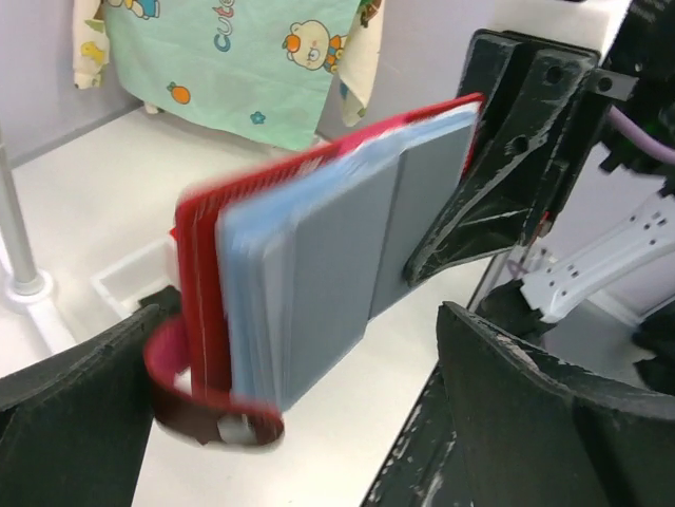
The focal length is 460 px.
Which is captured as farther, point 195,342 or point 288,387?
point 288,387

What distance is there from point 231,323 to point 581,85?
188 mm

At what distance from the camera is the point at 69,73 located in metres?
0.697

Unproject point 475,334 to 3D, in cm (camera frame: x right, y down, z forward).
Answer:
(3.4, 2.0, 11.7)

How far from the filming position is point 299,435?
22.29 inches

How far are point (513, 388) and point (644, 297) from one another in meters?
0.929

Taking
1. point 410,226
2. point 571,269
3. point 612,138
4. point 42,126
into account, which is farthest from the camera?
point 42,126

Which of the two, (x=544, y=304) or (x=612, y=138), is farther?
(x=544, y=304)

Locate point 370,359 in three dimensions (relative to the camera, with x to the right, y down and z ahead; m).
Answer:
(0.047, 0.153, 0.664)

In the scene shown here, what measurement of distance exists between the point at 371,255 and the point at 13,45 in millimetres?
688

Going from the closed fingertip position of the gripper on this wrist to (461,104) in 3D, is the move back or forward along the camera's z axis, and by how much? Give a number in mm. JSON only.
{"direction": "forward", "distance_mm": 45}

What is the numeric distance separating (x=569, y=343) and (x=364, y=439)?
42.3 cm

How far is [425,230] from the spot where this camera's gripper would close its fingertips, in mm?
90

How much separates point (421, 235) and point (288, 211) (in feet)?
0.337

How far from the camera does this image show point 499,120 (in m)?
0.227

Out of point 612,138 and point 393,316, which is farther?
point 393,316

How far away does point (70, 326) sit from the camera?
0.558 meters

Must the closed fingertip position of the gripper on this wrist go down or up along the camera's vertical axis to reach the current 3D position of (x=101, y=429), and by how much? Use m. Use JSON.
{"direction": "down", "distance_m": 0.019}

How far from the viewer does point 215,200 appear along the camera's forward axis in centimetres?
11.5

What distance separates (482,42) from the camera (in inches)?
8.73

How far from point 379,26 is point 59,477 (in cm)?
71.2

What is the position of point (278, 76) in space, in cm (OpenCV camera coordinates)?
(-9.2, -27.4, 70.2)

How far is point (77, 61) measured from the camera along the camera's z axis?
0.662 m

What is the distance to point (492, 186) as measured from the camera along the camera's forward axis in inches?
8.65

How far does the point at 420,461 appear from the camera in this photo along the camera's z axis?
23.34 inches

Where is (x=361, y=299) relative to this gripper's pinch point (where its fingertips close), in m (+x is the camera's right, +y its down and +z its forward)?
(0.021, 0.000, 0.041)

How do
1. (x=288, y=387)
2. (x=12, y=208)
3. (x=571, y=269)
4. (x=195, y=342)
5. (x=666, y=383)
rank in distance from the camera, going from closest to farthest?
1. (x=195, y=342)
2. (x=288, y=387)
3. (x=12, y=208)
4. (x=571, y=269)
5. (x=666, y=383)
